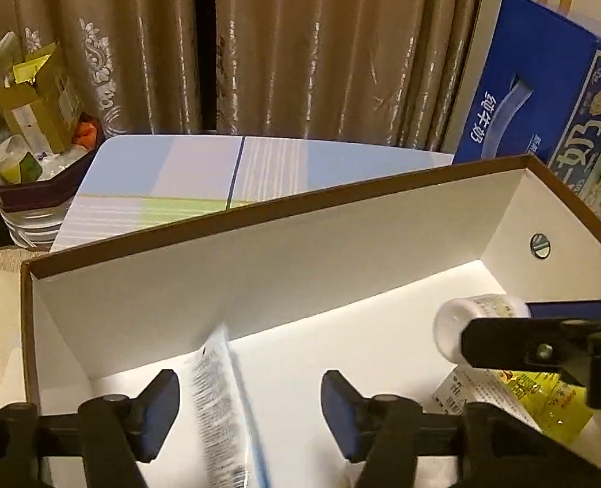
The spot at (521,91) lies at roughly twenty-nine centimetres from the camera.
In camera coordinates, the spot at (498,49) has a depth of twenty-nine centimetres.
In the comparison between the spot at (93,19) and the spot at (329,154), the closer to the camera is the spot at (329,154).
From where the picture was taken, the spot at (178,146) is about forty-five centimetres away.
